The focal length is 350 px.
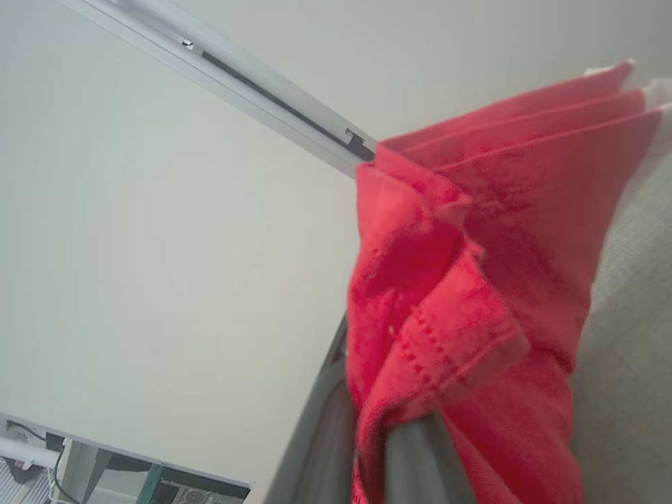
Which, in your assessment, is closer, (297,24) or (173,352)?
(297,24)

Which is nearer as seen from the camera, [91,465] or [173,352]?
[173,352]

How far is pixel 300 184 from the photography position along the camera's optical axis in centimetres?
61.5

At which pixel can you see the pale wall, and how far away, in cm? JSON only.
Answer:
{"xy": [129, 211], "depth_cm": 65.4}

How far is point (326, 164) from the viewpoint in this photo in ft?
1.961

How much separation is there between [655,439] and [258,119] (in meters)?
0.592

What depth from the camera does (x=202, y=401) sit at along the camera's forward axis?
2.828 ft

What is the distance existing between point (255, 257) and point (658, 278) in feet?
2.015

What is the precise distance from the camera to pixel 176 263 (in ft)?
2.284

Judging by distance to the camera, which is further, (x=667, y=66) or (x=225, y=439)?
(x=225, y=439)

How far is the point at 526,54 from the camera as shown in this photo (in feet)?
1.650

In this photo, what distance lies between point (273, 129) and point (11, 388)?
0.928 meters

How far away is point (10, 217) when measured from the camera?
2.185 feet

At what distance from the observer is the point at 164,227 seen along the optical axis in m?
0.664

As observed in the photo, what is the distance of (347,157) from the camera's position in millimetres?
592

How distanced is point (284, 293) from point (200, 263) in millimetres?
169

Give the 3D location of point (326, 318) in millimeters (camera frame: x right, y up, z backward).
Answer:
(-20, -143, -733)

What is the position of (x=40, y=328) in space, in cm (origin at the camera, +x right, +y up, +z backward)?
(-64.3, -16.8, -78.0)
